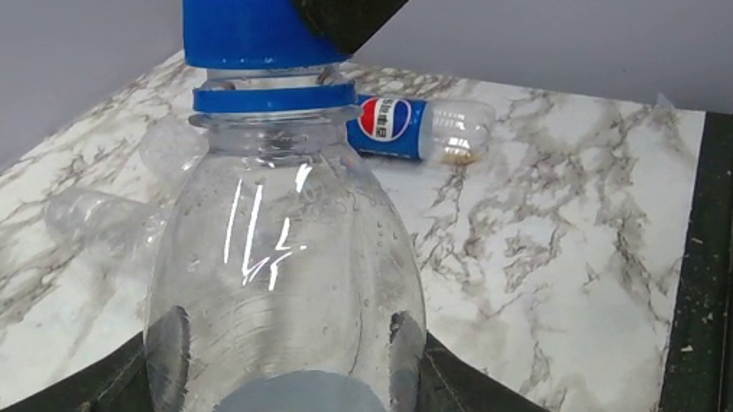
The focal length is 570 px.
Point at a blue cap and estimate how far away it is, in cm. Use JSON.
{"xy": [242, 23], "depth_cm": 8.7}
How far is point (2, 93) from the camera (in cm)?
65.9
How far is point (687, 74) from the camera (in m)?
0.626
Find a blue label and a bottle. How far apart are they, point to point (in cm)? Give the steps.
Blue label: at (386, 129), depth ≈ 55.7 cm
Bottle: at (447, 132), depth ≈ 55.7 cm
Offset across the image ≈ 6.0 cm
Depth offset = 55.7 - 55.7 = 0.0 cm
Straight-line distance = √(offset across the image² + depth offset²) = √(6.0² + 0.0²) = 6.0 cm
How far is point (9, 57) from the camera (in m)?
0.654
